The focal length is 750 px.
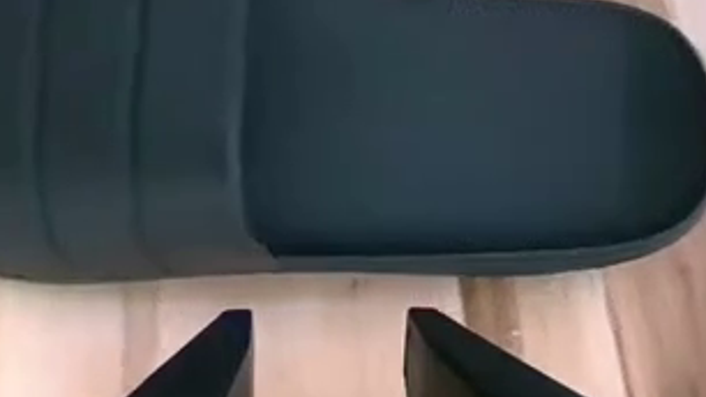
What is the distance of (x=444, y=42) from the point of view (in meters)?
0.214

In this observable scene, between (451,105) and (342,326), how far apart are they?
0.070m

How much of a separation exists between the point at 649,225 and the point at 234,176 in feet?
0.396

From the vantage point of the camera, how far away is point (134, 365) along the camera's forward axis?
20.3 cm

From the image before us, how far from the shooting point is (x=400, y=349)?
216mm

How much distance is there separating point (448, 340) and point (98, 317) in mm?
141

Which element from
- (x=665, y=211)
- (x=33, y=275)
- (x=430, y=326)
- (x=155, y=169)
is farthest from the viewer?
(x=665, y=211)

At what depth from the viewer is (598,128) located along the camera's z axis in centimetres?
21.7

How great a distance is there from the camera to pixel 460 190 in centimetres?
20.6

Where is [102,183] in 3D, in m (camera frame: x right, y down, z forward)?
(-0.057, -0.003, 0.165)

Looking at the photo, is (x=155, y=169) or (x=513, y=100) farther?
(x=513, y=100)

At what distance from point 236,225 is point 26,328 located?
79mm

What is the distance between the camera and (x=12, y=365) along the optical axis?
198 mm

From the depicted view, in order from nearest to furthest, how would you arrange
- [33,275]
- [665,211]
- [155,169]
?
[155,169]
[33,275]
[665,211]

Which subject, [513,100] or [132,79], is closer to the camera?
[132,79]

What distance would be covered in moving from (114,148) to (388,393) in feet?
0.342

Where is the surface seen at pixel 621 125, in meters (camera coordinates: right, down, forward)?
(0.074, -0.020, 0.218)

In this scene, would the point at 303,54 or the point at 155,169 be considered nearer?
the point at 155,169

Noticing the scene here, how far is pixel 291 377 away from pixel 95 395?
0.180ft

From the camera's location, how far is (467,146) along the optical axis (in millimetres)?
209

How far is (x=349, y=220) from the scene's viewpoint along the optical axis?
0.647 ft

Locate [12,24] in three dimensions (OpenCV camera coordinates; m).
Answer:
(-0.080, -0.041, 0.169)

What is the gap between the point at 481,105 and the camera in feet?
0.696
